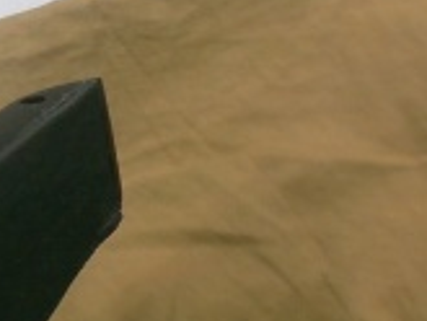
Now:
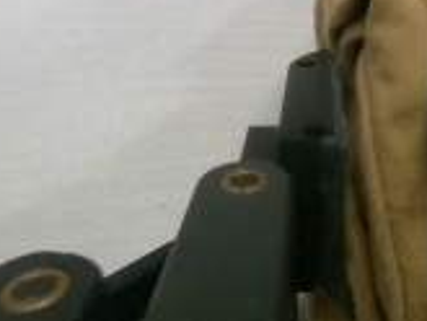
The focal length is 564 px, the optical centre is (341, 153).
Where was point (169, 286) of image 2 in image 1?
on the gripper
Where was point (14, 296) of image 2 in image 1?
on the gripper
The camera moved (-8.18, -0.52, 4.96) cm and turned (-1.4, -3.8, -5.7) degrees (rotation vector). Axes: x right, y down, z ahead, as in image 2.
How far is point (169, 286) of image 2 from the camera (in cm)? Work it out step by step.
Match in image 1: it moves with the camera, so can't triangulate
Depth by eye ≈ 5.7 cm
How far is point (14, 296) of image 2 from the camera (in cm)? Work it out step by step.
Match in image 1: it moves with the camera, so can't triangulate
Depth by eye ≈ 5.8 cm
